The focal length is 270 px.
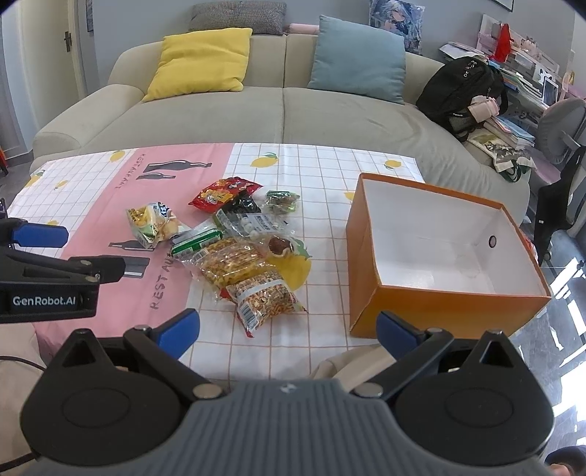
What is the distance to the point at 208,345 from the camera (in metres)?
0.325

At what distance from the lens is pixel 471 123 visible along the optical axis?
87.2cm

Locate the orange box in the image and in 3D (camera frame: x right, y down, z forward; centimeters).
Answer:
(436, 253), at (27.2, 1.1, 45.8)

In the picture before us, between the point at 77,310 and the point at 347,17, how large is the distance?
5.432 feet

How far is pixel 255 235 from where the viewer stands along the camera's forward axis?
421mm

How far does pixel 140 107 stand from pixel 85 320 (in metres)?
0.978

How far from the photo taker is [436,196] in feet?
1.341

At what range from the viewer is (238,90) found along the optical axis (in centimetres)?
99.3

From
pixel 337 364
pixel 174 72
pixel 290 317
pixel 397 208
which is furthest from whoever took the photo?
pixel 174 72

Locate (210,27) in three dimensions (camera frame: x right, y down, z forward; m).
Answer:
(-0.400, -1.111, 1.019)

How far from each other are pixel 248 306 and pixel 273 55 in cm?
127.4

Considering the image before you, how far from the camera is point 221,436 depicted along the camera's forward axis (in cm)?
4.2

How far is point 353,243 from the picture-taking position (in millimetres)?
408

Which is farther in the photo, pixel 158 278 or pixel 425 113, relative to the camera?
pixel 425 113

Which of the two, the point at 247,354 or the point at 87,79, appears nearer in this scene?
the point at 247,354

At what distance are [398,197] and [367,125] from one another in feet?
1.684

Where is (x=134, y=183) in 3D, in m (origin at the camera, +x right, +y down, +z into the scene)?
(-0.355, -0.146, 0.552)

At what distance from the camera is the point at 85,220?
466 millimetres
